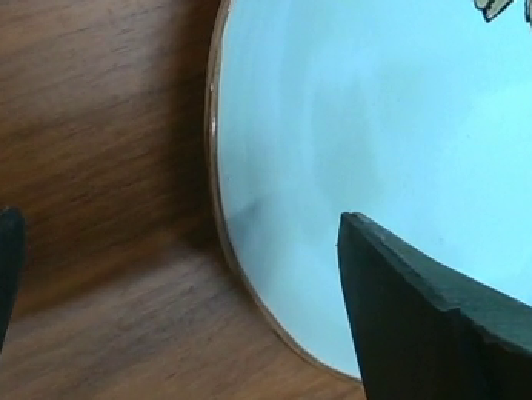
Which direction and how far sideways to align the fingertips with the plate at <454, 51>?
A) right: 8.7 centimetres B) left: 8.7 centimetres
A
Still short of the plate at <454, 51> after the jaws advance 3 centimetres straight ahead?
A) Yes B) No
A
